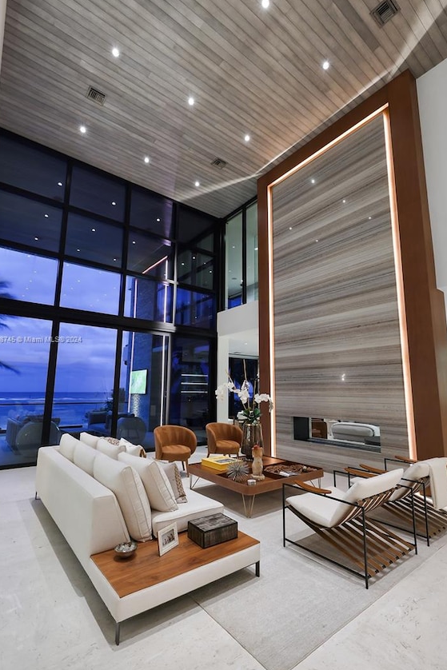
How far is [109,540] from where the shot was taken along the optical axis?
87.5 inches

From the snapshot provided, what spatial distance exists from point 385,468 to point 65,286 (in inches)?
230

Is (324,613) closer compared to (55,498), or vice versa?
(324,613)

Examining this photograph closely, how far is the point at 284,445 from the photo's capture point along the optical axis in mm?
5963

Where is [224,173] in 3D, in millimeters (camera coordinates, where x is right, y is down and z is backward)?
(28, -3221, -7013)

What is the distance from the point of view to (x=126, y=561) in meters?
2.09

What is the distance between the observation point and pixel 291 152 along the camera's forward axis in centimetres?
642

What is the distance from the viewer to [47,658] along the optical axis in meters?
1.68

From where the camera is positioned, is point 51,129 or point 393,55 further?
point 51,129

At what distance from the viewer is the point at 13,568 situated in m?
2.53

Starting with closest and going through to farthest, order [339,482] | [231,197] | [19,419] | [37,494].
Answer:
[37,494]
[339,482]
[19,419]
[231,197]

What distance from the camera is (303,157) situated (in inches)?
243

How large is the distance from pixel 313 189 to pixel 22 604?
627 cm

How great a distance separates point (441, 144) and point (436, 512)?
4.45 metres

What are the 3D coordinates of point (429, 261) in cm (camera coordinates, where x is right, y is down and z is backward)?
(257, -91, -430)

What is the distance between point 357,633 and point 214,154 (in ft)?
22.2

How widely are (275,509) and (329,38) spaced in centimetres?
548

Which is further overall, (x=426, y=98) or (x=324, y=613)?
(x=426, y=98)

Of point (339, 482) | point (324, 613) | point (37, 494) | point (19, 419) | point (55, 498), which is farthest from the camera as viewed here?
point (19, 419)

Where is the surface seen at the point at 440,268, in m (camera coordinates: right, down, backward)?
(2.75, -0.85, -4.35)

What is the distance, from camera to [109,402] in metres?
6.67

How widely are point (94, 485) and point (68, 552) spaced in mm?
872

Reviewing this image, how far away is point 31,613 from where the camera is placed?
6.66 feet
